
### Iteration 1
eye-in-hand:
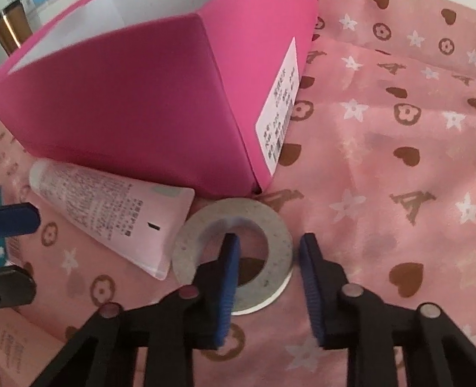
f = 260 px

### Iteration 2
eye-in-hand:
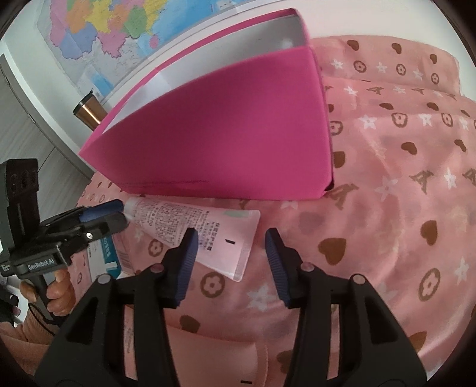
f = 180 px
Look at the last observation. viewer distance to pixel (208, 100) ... 3 inches
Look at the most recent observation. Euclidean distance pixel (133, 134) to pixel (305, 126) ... 4 inches
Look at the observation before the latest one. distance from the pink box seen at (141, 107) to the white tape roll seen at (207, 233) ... 3 inches
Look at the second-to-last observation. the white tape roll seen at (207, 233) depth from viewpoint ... 5 inches
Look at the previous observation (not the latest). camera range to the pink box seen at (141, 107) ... 4 inches
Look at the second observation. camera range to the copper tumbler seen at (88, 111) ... 14 inches
